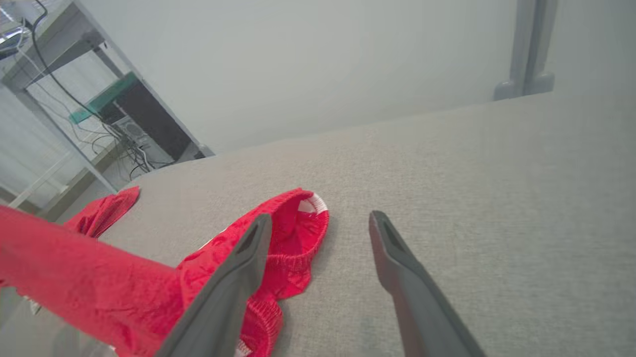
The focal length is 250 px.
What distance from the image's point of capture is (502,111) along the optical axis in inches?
11.48

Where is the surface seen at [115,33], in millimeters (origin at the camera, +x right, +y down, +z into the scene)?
(-561, -399, 652)

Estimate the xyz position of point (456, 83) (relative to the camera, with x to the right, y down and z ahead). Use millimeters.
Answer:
(309, -210, 539)

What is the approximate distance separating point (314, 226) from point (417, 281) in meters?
0.166

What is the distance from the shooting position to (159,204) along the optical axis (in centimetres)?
42.9

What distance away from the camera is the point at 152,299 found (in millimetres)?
153

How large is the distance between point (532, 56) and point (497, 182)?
431mm

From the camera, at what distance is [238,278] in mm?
71

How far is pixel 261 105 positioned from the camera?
712 millimetres

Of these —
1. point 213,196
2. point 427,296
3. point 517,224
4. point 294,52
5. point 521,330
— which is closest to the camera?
point 427,296

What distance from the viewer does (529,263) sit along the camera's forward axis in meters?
0.168

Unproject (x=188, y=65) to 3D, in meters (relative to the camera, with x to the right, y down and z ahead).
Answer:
(-0.359, -0.312, 0.672)

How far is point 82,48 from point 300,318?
1.381m

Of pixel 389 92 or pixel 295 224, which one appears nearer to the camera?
pixel 295 224

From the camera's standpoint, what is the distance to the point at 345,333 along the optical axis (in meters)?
0.179

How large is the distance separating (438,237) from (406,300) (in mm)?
158

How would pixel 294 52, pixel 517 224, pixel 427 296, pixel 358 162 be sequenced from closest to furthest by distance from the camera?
pixel 427 296 → pixel 517 224 → pixel 358 162 → pixel 294 52

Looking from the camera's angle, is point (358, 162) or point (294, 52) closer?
point (358, 162)

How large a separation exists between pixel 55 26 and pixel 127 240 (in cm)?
73.1

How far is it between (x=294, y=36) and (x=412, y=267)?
594 millimetres

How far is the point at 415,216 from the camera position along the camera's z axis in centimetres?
22.5

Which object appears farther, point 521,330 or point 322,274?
point 322,274

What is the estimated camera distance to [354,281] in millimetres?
202
